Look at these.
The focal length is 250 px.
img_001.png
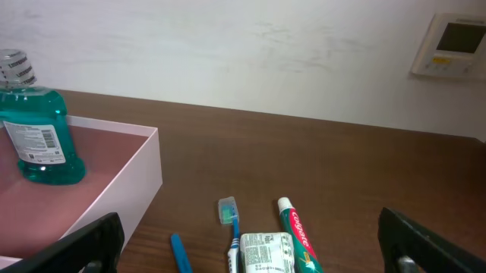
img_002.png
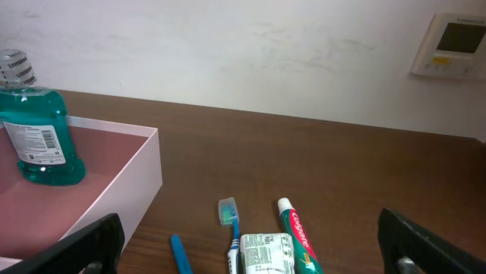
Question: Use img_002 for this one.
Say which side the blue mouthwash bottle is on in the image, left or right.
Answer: Left.

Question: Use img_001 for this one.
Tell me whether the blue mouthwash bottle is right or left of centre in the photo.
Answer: Left.

